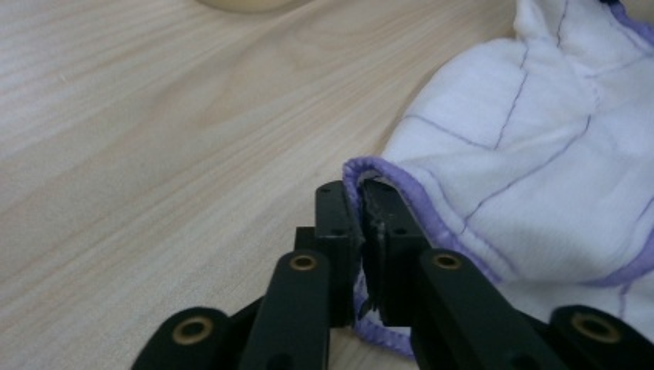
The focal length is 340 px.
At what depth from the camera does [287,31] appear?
17.5cm

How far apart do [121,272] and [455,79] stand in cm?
15.9

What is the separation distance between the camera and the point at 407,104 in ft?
0.54

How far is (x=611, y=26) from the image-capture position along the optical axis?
0.20 m

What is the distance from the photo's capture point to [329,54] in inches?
6.75

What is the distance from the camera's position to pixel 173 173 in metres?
0.12

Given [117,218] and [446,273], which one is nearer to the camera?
[446,273]

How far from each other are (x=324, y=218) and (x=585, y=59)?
20.5 cm

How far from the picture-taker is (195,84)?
143 millimetres

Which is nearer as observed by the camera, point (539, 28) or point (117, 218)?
point (117, 218)

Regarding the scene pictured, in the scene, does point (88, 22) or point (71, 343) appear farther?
point (88, 22)

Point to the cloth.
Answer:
(523, 168)

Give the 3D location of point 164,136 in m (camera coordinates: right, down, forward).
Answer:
(-0.061, -0.018, 0.125)

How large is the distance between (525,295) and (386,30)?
0.16 metres

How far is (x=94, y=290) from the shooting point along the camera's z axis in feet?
0.31

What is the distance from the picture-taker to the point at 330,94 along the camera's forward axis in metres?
0.16

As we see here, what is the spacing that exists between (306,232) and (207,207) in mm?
46

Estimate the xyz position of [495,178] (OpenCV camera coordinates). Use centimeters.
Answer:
(6.0, -0.3, 11.9)
